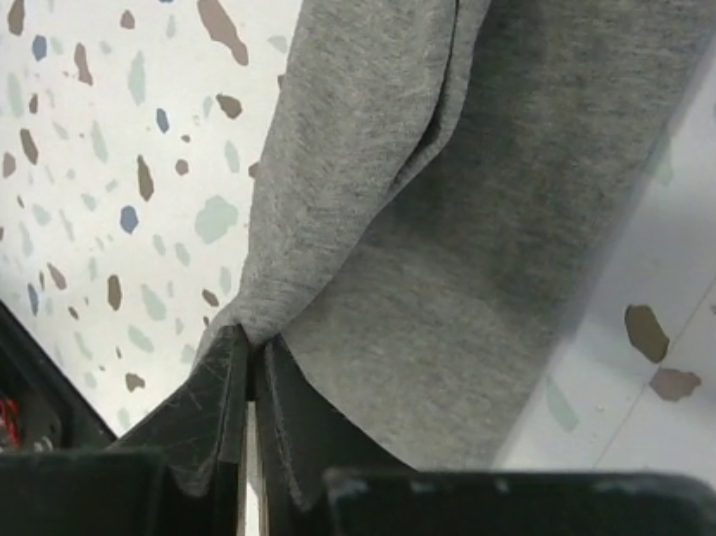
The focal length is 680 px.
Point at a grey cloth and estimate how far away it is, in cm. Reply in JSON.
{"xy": [414, 309], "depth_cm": 19.2}
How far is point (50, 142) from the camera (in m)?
0.344
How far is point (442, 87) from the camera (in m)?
0.161
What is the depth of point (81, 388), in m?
0.394
